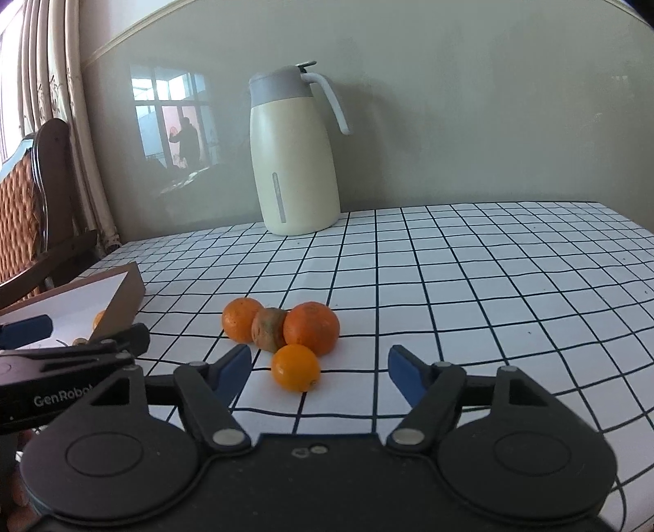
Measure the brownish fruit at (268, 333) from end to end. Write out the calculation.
Real size ≈ 3.3 cm
Endpoints: (268, 350), (269, 307)
Apparent size = √((269 − 268)² + (350 − 307)²) = 43 px
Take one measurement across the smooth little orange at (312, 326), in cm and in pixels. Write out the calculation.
Real size ≈ 4.1 cm
Endpoints: (286, 316), (338, 337)
Apparent size = √((338 − 286)² + (337 − 316)²) = 56 px
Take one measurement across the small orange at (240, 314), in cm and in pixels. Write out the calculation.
Real size ≈ 3.7 cm
Endpoints: (233, 339), (246, 297)
Apparent size = √((246 − 233)² + (339 − 297)²) = 44 px
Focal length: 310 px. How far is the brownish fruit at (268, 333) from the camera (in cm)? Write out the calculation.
Depth = focal length × real size / apparent size = 310 × 3.3 / 43 = 23.8 cm
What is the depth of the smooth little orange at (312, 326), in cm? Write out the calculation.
Depth = focal length × real size / apparent size = 310 × 4.1 / 56 = 22.7 cm
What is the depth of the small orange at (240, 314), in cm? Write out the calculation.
Depth = focal length × real size / apparent size = 310 × 3.7 / 44 = 26.1 cm
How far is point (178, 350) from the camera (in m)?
0.255
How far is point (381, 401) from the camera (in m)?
0.178
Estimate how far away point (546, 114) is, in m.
0.415
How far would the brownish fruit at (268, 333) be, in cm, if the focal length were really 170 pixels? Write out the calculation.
Depth = focal length × real size / apparent size = 170 × 3.3 / 43 = 13.0 cm
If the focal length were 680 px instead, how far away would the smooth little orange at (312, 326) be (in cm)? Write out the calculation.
Depth = focal length × real size / apparent size = 680 × 4.1 / 56 = 49.8 cm
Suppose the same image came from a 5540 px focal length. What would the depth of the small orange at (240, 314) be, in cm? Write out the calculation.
Depth = focal length × real size / apparent size = 5540 × 3.7 / 44 = 465.9 cm
